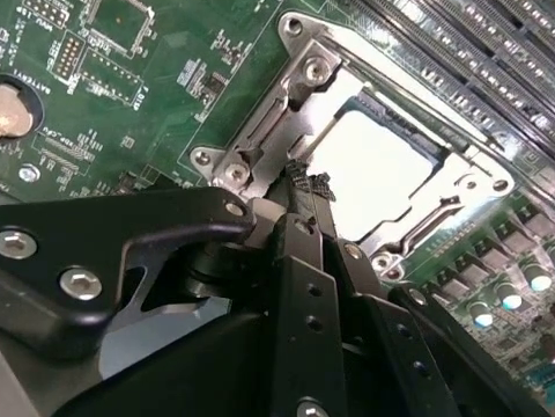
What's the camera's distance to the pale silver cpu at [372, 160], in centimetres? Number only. 15.7
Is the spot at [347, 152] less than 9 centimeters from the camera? No
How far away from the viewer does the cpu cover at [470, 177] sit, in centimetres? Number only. 16.2
